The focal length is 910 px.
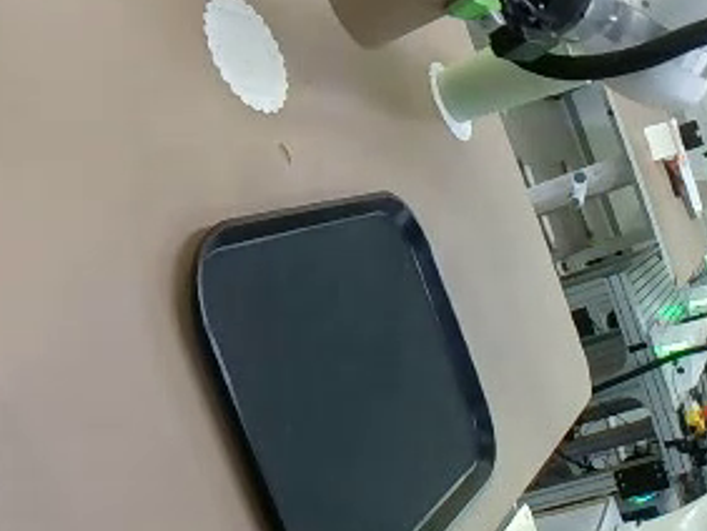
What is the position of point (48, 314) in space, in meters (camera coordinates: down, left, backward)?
(0.021, 0.147, -0.421)

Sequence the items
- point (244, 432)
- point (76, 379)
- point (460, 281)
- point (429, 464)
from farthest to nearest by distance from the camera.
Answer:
point (460, 281), point (429, 464), point (244, 432), point (76, 379)

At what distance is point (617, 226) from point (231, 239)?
2.334 meters

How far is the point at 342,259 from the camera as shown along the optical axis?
691 millimetres

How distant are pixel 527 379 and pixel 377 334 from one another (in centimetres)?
32.5

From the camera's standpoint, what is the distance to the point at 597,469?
261.7 cm

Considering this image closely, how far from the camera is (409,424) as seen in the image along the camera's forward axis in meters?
0.695

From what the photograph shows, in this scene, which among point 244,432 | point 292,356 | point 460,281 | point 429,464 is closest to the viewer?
point 244,432

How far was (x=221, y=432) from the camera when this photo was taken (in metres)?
0.505

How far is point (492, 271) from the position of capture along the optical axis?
3.220 ft

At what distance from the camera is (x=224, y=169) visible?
594mm

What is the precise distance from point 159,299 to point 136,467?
10.0cm

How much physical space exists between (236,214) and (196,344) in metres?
0.112

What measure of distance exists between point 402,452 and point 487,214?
1.409 ft

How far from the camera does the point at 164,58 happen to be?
572 millimetres

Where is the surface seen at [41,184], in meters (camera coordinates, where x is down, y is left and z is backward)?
(-0.043, 0.159, -0.445)

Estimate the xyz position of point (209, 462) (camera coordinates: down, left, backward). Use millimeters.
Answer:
(106, 80, -485)

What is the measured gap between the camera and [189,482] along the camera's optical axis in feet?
1.529

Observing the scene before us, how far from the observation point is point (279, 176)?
0.650 metres

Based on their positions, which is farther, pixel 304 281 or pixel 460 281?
pixel 460 281

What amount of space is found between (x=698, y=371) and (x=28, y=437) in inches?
93.34

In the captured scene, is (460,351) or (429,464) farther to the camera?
(460,351)

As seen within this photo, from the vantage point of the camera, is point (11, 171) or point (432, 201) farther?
point (432, 201)
